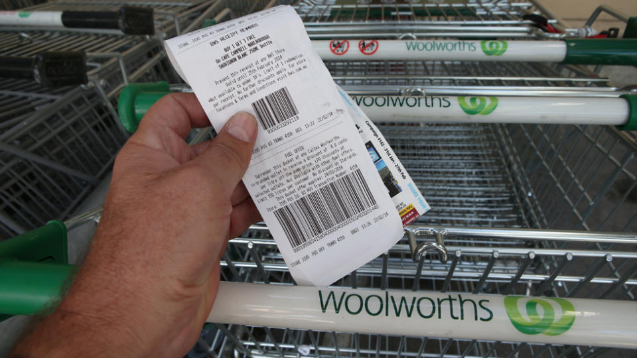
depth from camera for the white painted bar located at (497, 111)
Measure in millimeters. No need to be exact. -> 470 mm
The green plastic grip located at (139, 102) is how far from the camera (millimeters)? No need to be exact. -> 442 mm
